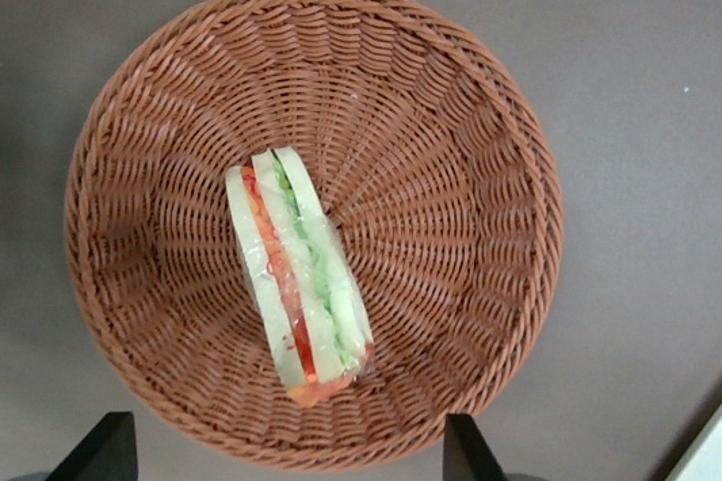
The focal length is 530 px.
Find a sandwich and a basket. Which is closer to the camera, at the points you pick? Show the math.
Sandwich: pixel (298, 275), depth ≈ 27.0 cm
Basket: pixel (466, 191), depth ≈ 33.7 cm
Compare the depths: 27.0 < 33.7
Closer to the camera: sandwich
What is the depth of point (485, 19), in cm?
32.9
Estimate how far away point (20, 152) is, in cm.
36.0
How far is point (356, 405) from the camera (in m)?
0.355
